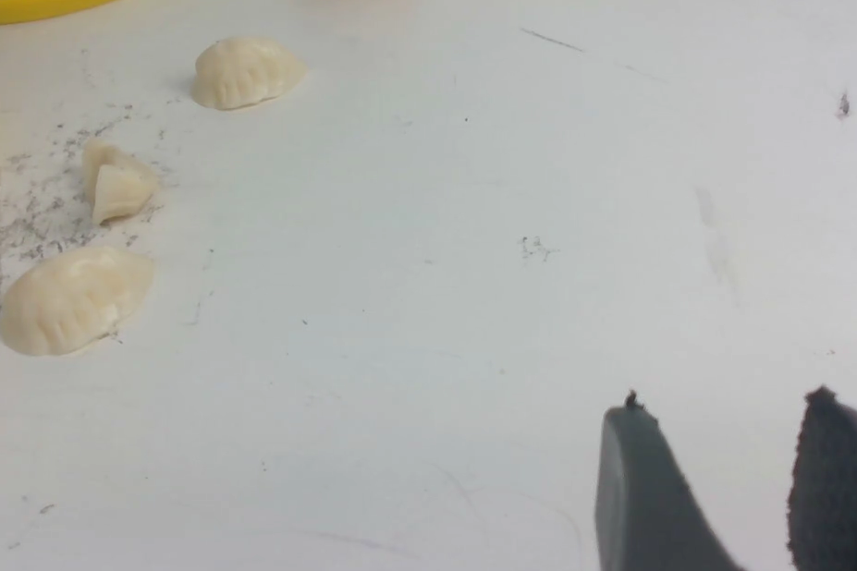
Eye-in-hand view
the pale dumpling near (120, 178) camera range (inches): 12.9
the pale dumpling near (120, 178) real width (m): 0.026
